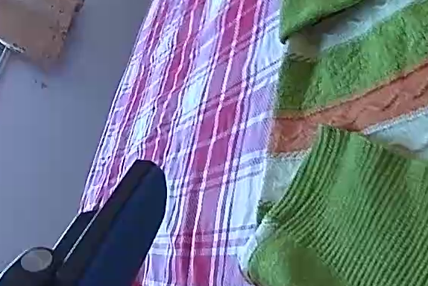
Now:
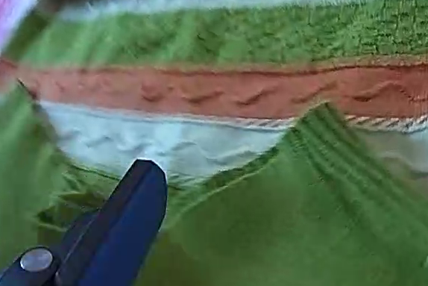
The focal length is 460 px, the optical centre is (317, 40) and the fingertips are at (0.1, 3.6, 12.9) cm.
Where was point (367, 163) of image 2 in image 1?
out of view
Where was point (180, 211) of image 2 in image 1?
out of view
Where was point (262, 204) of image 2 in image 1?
out of view
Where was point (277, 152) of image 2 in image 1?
out of view
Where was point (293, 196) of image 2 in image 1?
out of view
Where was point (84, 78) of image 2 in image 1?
[406, 83]
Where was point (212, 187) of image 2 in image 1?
out of view
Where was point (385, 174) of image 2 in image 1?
out of view
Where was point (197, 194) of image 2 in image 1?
out of view
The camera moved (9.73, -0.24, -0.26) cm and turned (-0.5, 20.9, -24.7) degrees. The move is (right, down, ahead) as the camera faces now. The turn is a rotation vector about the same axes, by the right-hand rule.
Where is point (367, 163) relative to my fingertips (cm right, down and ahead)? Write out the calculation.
Same point in image 1: out of view, so can't triangulate
Estimated depth: about 16.8 cm
Right of the camera: about 1.9 cm
Down from the camera: about 4.7 cm
From the fingertips = (right, down, depth) - fingertips = (1.9, 4.7, 16.8) - (0.1, 3.6, 12.9) = (1.8, 1.1, 3.9) cm
Between the fingers? no
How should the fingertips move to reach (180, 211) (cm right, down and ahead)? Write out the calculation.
Same point in image 1: out of view, so can't triangulate
Estimated depth: about 18.4 cm
Right of the camera: about -6.0 cm
Down from the camera: about 7.5 cm
From the fingertips = (right, down, depth) - fingertips = (-6.0, 7.5, 18.4) - (0.1, 3.6, 12.9) = (-6.1, 3.9, 5.5) cm
Between the fingers? no
